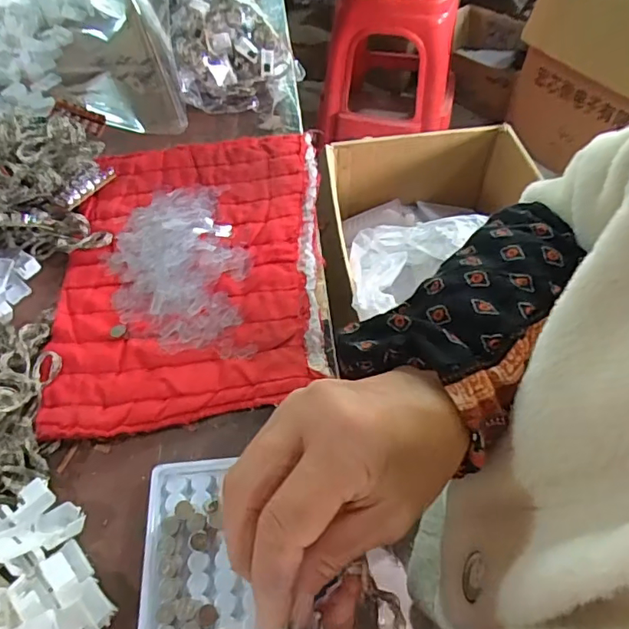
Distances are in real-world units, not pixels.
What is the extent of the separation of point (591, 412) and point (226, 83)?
1.648 ft

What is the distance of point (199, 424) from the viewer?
0.367 metres

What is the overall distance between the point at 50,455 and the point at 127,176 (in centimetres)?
27.7

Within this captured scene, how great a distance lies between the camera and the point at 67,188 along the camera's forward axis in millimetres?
475

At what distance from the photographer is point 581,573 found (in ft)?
0.615

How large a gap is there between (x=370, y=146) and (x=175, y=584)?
75.0 cm

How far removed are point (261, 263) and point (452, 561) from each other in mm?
264

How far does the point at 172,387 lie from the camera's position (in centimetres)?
37.7

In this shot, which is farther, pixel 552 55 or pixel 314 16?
pixel 314 16

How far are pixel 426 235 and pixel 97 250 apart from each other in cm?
50.7

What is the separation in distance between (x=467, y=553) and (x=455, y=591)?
0.083ft

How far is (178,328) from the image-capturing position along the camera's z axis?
412 mm

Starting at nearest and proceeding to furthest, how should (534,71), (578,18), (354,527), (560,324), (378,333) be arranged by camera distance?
(354,527) < (560,324) < (378,333) < (578,18) < (534,71)

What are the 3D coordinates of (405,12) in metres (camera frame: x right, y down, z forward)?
(0.215, -0.719, 1.225)

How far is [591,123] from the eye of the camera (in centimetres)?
137.2

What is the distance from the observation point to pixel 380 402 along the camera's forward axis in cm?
21.5

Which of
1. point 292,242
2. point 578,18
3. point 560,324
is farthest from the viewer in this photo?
point 578,18

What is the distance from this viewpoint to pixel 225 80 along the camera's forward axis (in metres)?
0.561

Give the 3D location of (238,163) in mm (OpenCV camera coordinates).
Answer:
(-77, -152, 517)

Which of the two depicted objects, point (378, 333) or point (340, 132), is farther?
point (340, 132)

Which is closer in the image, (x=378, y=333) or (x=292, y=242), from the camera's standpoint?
(x=378, y=333)

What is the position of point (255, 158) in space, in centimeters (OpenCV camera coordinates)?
(-6.0, -15.8, 52.1)

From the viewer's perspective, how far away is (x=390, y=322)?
0.919ft
